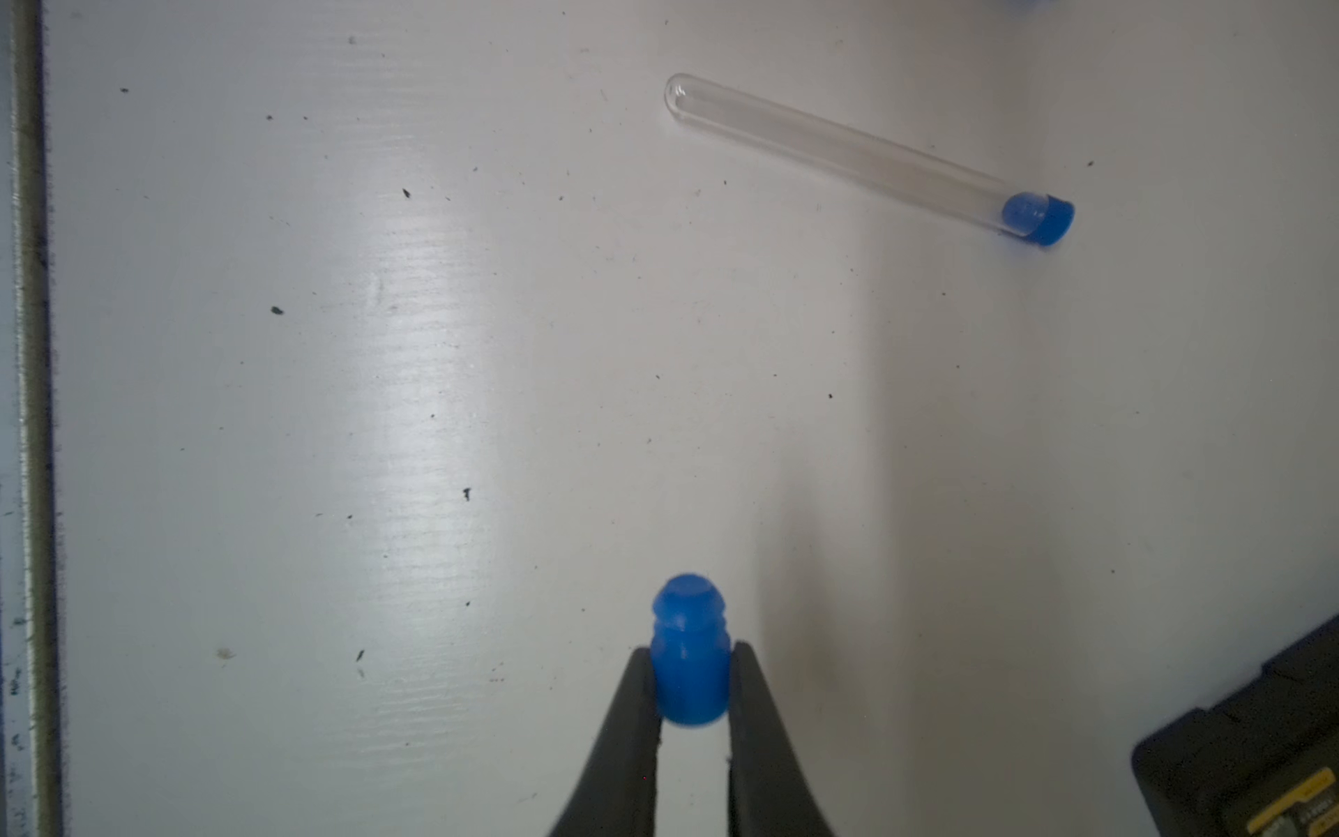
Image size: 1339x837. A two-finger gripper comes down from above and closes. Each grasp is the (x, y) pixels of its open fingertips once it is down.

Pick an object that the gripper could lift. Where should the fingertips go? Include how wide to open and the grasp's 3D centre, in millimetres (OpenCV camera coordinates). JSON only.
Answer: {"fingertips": [[1022, 268], [1039, 174]], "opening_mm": 38, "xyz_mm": [145, -73, 195]}

